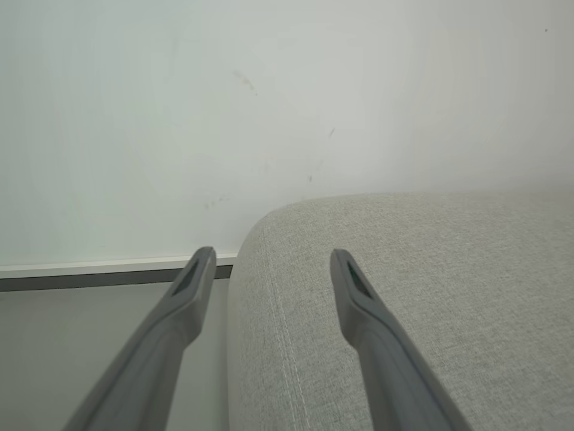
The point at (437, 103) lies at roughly 56 centimetres from the camera.
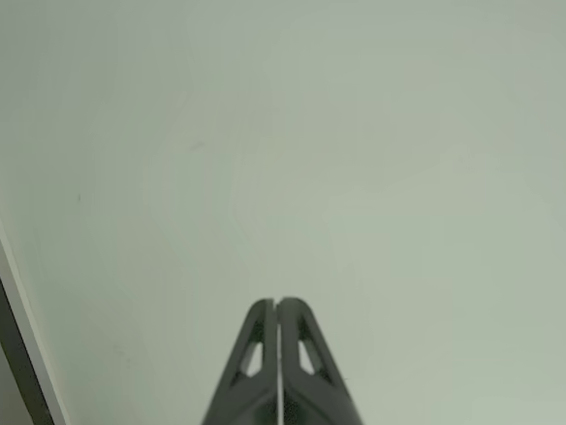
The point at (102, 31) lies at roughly 58 centimetres from the camera.
